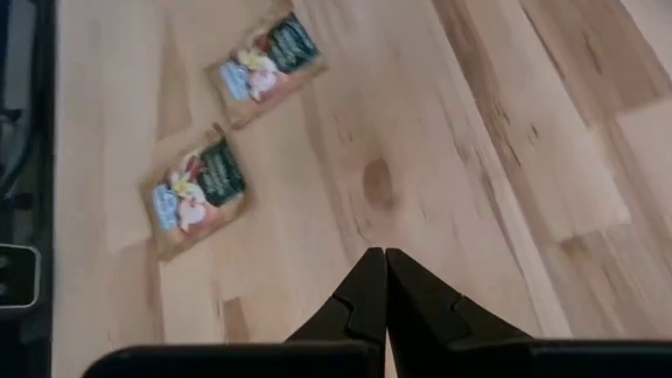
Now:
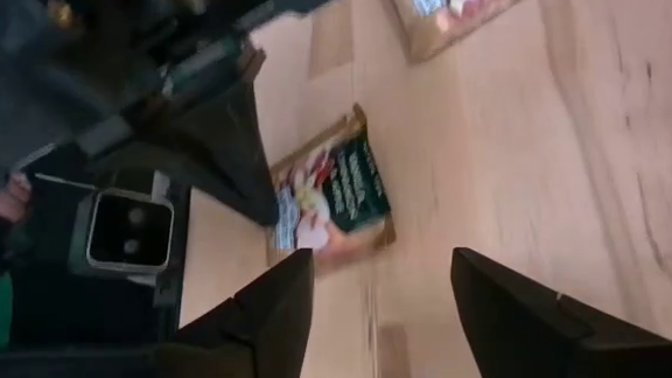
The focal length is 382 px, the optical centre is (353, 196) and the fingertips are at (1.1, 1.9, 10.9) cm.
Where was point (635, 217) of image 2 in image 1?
[348, 212]
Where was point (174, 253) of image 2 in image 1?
[42, 292]
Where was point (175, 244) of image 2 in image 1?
[43, 283]
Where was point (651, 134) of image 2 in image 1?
[351, 168]
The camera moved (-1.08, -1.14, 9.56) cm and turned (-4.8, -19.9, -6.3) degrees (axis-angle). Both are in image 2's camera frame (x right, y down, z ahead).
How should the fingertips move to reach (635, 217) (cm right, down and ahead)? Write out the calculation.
Match in image 1: (348, 212)
Lens distortion: small
Without the rotation = (348, 212) rotated by (4.8, 19.9, 6.3) degrees = (485, 187)
Parallax in x = 485 - 635 = -150 px
Pixels from centre = 485 - 353 = 132 px
Depth = (focal length × move right - pixels from centre × move ahead) / parallax = (382 × (-1.08) - 132 × 9.56) / (-150) = (-412.56 - 1261.92) / (-150) = -1674.48 / (-150) = 11.2 cm
Right of the camera = (x - centre x) × depth / focal length = (635 - 353) × 11.2 / 382 = 8.3 cm
Down from the camera = (y - centre y) × depth / focal length = (217 - 196) × 11.2 / 382 = 0.6 cm
From the fingertips = (right, down, depth) - fingertips = (8.3, 0.6, 11.2) - (1.1, 1.9, 10.9) = (7.2, -1.3, 0.3) cm
Is that point where the fingertips would close? no
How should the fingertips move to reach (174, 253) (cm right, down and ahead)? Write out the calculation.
Match in image 1: (42, 292)
Lens distortion: too large to triangulate
Estimated depth ≈ 22.8 cm
Right of the camera = (x - centre x) × depth / focal length = (174 - 353) × 22.8 / 382 = -10.7 cm
Down from the camera = (y - centre y) × depth / focal length = (253 - 196) × 22.8 / 382 = 3.4 cm
From the fingertips = (right, down, depth) - fingertips = (-10.7, 3.4, 22.8) - (1.1, 1.9, 10.9) = (-11.8, 1.5, 11.9) cm
Is that point where the fingertips would close? no
